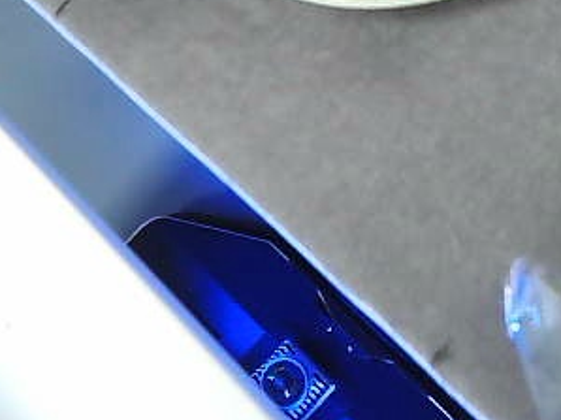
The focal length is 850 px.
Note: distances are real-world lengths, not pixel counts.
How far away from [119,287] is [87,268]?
0.02 meters

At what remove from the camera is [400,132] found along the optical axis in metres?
0.32

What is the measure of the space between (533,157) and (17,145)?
21.2cm

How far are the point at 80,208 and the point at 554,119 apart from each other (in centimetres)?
18.9

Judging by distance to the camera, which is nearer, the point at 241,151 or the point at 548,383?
the point at 548,383

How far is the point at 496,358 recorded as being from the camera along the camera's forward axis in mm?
304

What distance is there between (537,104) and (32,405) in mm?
225

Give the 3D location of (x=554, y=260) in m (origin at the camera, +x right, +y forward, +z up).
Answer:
(0.094, 0.303, -0.017)

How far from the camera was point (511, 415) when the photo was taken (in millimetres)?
300

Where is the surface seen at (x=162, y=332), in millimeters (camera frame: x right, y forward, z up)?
(-46, 332, -47)

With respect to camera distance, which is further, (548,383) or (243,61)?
(243,61)

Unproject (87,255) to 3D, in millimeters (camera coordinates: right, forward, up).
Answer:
(-79, 346, -19)

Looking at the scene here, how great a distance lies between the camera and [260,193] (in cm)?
33.3

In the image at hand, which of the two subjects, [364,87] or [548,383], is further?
[364,87]

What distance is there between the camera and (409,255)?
316 mm

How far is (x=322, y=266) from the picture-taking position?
0.32 m

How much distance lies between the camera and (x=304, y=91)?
335 millimetres

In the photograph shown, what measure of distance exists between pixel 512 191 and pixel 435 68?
0.05 metres

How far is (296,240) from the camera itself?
32.7 cm

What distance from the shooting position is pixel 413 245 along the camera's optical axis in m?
0.32

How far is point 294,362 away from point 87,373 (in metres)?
0.58
